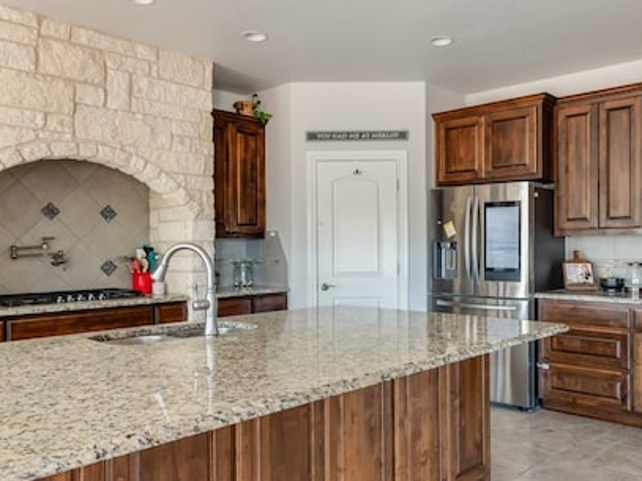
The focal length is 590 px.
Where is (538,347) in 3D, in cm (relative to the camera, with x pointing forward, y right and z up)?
(437, 164, -81)

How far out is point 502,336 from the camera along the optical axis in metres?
2.23

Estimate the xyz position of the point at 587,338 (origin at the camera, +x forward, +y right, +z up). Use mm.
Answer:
(4095, 1890, -693)

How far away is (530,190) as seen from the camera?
4.34m

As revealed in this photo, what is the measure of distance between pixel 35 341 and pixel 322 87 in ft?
11.1

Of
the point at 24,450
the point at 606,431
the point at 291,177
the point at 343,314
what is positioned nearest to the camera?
the point at 24,450

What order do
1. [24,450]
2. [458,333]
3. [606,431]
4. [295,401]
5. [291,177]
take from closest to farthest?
[24,450]
[295,401]
[458,333]
[606,431]
[291,177]

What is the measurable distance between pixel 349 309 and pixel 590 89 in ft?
9.79

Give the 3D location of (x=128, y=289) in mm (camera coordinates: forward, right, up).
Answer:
(4682, -1494, -382)

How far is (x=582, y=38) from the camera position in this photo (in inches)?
155

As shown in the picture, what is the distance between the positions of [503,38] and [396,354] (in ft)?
9.30

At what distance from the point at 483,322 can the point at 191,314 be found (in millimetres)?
2326

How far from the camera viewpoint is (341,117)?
16.6 ft

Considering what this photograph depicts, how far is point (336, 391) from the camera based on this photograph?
1.58 meters

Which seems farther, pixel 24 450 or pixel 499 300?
pixel 499 300

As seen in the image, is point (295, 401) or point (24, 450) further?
point (295, 401)

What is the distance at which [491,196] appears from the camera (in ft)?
14.9

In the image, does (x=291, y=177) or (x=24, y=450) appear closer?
(x=24, y=450)

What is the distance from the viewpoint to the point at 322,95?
5046 mm

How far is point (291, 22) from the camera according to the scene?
3.71 metres

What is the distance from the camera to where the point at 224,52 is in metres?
4.31

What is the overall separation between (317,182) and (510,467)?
274cm

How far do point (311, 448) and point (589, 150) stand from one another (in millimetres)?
3381
